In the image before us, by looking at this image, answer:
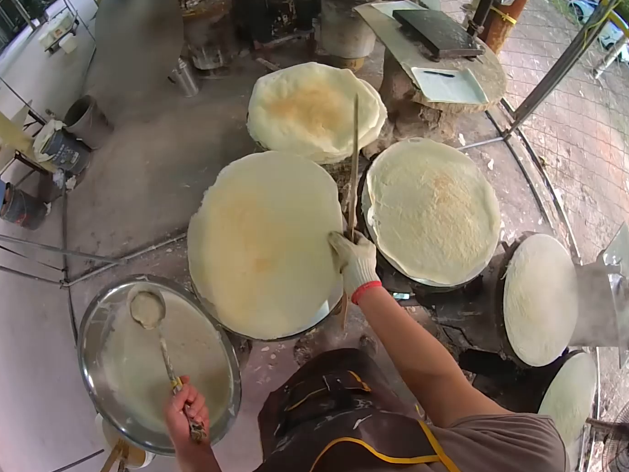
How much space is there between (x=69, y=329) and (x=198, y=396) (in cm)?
182.0

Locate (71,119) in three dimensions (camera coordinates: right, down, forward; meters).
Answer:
(-1.804, -0.884, 1.348)

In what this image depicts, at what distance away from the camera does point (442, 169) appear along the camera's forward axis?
0.687 meters

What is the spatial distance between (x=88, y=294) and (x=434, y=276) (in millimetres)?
1823

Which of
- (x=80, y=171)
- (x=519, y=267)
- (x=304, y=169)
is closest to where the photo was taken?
(x=304, y=169)

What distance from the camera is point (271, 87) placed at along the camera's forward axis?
782mm

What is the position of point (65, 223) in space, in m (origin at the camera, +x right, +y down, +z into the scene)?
(-1.978, -0.106, 1.561)

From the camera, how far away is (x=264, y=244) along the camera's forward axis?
54.4 centimetres

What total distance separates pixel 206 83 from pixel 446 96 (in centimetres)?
181.9

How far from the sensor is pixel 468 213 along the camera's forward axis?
66.0 cm

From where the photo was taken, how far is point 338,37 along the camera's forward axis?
1462mm

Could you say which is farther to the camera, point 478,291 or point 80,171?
point 80,171

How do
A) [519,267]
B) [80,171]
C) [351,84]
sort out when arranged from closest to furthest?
[519,267]
[351,84]
[80,171]

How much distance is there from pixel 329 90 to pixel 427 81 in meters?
0.447

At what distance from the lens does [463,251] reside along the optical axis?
635 mm

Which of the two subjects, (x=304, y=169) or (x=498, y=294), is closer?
(x=304, y=169)

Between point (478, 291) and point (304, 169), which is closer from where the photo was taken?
point (304, 169)

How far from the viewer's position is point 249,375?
1.321m

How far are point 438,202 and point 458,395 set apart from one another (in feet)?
1.599

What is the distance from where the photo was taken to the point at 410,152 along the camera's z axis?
69.4 cm

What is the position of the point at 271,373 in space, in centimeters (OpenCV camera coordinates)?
(-22.0, 72.7, 133.6)

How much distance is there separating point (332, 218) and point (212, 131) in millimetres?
1573

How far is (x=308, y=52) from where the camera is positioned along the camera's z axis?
196.2cm
